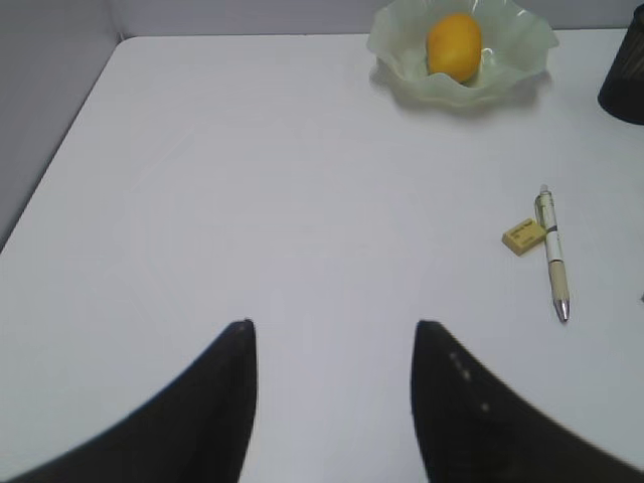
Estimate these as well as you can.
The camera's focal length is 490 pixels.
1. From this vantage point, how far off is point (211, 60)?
~65.5 centimetres
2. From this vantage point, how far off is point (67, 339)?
~38.9 centimetres
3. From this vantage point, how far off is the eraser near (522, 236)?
~42.8 centimetres
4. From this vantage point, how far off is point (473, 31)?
~58.3 centimetres
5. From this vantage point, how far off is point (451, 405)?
~8.8 centimetres
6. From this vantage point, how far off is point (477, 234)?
~44.6 centimetres
